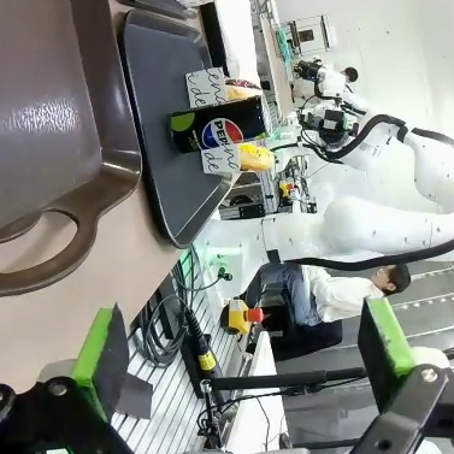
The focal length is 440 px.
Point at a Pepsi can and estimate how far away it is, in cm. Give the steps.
Position in the image: (236, 122)
Edge pixels: (214, 105), (222, 145)
Size in the image = √((222 − 214)² + (145 − 105)²) = 41 px
Real size ≈ 4.7 cm
Depth = focal length × real size / size in the image = 440 × 4.7 / 41 = 50.4 cm
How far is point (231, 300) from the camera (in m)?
1.138
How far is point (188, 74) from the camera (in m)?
0.605
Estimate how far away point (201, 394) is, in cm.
80.3
